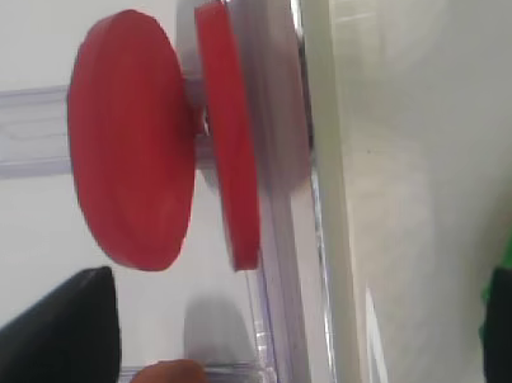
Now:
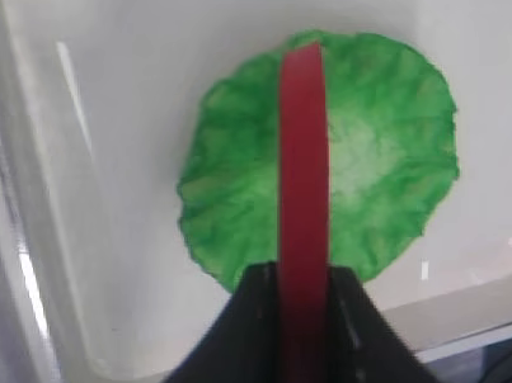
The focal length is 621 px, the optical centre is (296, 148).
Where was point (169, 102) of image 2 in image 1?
[480, 201]
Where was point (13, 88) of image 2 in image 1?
[337, 176]
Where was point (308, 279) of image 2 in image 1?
moved
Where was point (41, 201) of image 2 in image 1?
[346, 283]
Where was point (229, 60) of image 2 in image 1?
out of view
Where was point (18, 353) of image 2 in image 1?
out of view
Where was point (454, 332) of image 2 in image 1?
out of view
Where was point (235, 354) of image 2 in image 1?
on the gripper
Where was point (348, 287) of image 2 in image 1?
on the gripper
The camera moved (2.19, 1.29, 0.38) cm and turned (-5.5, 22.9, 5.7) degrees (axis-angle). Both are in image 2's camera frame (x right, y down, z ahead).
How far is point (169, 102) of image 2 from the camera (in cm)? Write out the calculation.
Same point in image 1: (480, 201)
Lens distortion: small
Corrected for the turn = (480, 201) rotated by (5.5, -22.9, -5.7) degrees = (228, 134)
Shift in x = 228 - 169 = 59 px
Pixels from centre = 228 - 296 = -68 px
Depth = (focal length * move right - pixels from centre * move ahead) / shift = (621 * 2.19 - (-68) * 0.38) / 59 = (1359.99 - (-25.84)) / 59 = 1385.83 / 59 = 23.5 cm
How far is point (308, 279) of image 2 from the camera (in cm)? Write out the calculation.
Same point in image 1: it moved, so can't triangulate
Depth by eye ≈ 10.4 cm
